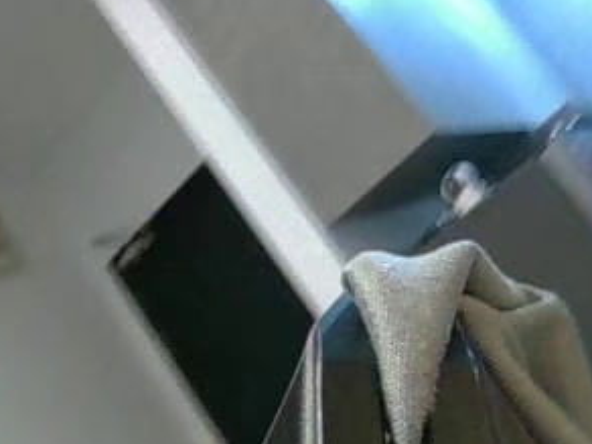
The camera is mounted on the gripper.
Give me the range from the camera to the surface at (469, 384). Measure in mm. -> approximately 83 mm
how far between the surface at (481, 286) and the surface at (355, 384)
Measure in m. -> approximately 0.032 m
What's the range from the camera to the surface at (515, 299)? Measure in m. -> approximately 0.114 m
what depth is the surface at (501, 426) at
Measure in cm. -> approximately 7.9 cm
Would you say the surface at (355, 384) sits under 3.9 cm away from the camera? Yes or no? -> no
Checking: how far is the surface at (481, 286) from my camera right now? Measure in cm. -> approximately 10.8 cm
